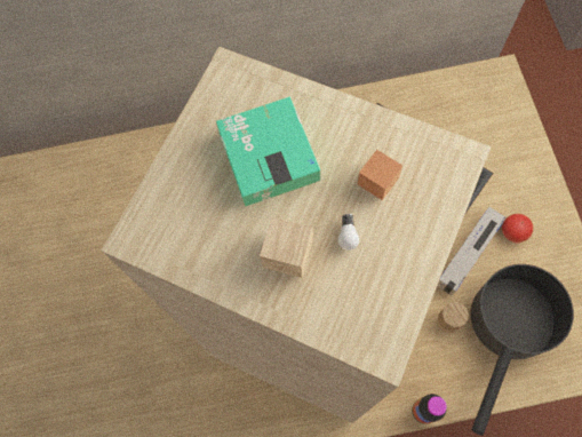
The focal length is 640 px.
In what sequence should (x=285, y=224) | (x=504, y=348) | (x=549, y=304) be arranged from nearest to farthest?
(x=285, y=224) → (x=504, y=348) → (x=549, y=304)

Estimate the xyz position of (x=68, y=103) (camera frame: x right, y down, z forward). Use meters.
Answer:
(-0.501, -0.258, 1.418)

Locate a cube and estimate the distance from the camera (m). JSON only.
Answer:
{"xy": [286, 247], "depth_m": 0.568}

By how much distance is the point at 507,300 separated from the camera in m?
1.297

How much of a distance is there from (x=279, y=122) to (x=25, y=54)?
0.828 meters

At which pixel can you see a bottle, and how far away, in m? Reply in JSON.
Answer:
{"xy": [429, 408], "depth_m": 1.100}

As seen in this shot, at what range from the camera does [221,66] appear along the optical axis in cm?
68.0

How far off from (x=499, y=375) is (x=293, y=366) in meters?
0.524

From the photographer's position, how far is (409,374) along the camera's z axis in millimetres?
1257

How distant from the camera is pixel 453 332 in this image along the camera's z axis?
1.282 m

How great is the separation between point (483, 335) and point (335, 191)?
29.04 inches

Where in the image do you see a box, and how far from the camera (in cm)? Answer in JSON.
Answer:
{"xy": [269, 151], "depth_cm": 61.3}

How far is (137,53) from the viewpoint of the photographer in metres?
1.304

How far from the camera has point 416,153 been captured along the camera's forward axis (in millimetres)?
637

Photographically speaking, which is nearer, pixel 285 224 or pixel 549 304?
pixel 285 224

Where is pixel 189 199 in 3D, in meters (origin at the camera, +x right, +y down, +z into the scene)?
(-0.101, -0.019, 0.628)

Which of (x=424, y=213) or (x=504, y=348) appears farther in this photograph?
(x=504, y=348)

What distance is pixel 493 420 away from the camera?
1.830m

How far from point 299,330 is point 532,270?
80.7 centimetres

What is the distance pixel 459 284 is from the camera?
4.165ft
